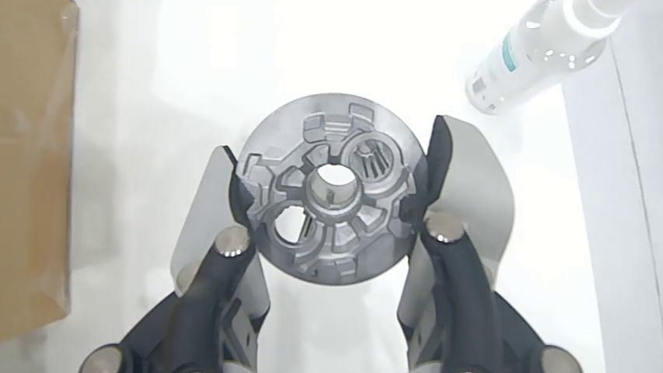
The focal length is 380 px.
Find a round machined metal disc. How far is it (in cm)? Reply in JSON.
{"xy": [300, 165], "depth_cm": 10.5}
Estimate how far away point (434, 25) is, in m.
0.278
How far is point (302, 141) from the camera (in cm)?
10.6
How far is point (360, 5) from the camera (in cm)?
28.2
